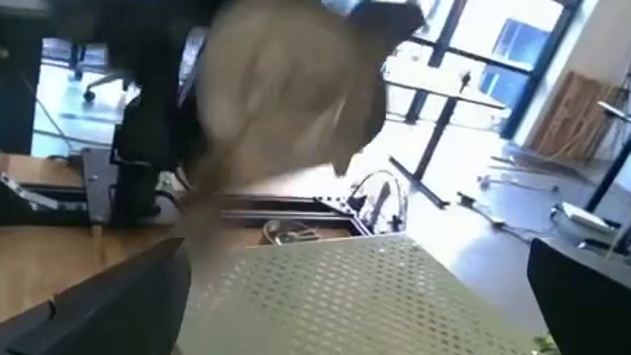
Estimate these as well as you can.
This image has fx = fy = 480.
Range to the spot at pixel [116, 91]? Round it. Looking through the camera, the spot at pixel [116, 91] is about 3.4 metres away.
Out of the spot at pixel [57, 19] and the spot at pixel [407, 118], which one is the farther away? Seen from the camera, of the spot at pixel [57, 19] and the spot at pixel [407, 118] the further one is the spot at pixel [407, 118].
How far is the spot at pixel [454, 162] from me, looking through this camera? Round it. By my estimate, the spot at pixel [454, 162] is 4.4 metres from the camera.
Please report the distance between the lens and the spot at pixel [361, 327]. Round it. The spot at pixel [361, 327] is at a depth of 0.4 metres.
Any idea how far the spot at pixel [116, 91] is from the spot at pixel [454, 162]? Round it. The distance of the spot at pixel [116, 91] from the spot at pixel [454, 162] is about 2.9 metres.
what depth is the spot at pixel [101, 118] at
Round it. The spot at pixel [101, 118] sits 3.0 metres from the camera.
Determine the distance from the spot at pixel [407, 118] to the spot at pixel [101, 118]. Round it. The 3D distance between the spot at pixel [407, 118] and the spot at pixel [101, 118] comes to 2.8 metres.
